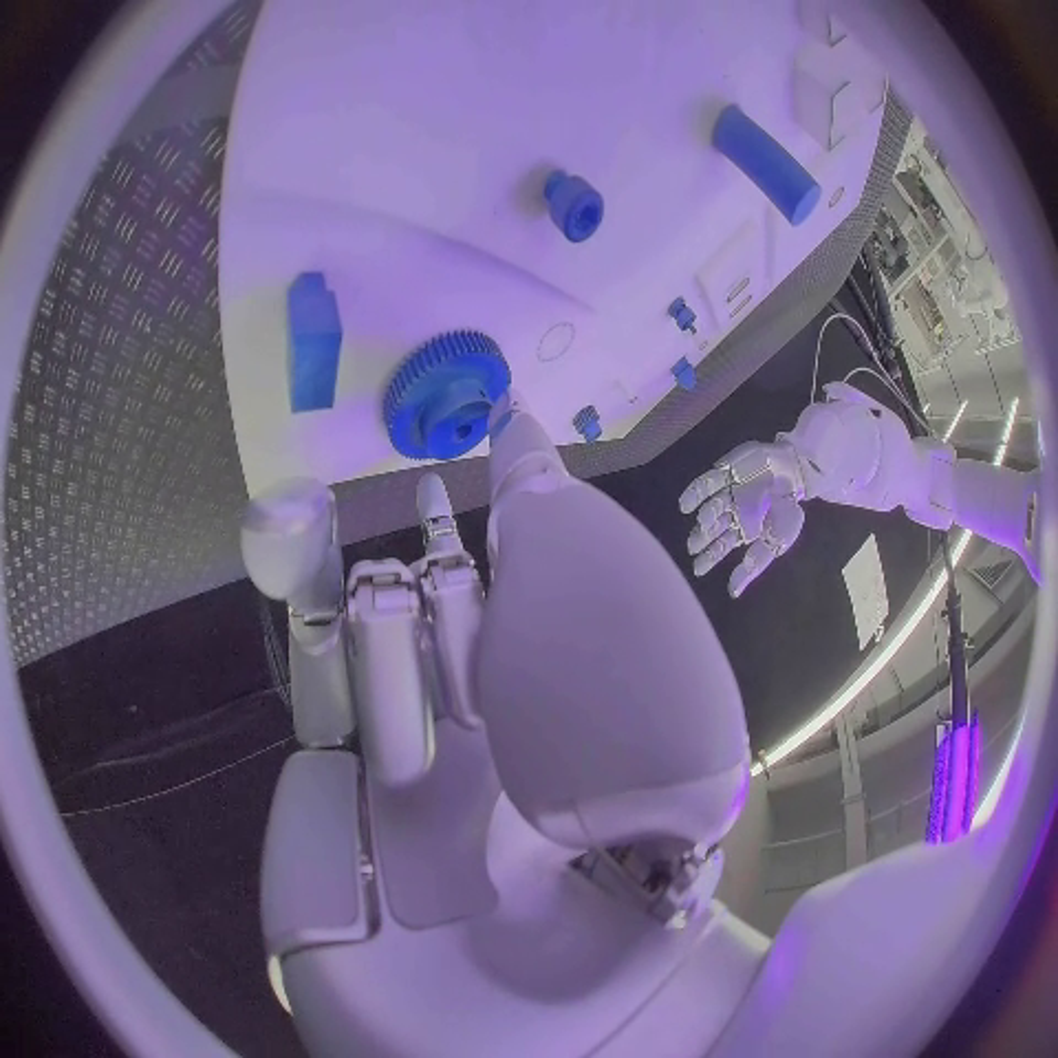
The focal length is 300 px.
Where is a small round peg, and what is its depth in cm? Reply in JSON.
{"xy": [574, 203], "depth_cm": 5.7}
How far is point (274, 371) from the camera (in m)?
0.073
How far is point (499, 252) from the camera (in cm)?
7.7
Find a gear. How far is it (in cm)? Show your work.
Pixel: (450, 395)
Endpoints: (395, 447), (496, 346)
Span in the image = sqrt((496 - 395)^2 + (447 - 346)^2) = 143 px
Physical span ≈ 5.7 cm
Depth = focal length * physical span / span in the image = 300 * 5.7 / 143 = 12.0 cm
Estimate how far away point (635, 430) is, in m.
0.391
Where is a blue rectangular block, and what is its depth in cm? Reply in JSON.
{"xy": [316, 336], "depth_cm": 5.3}
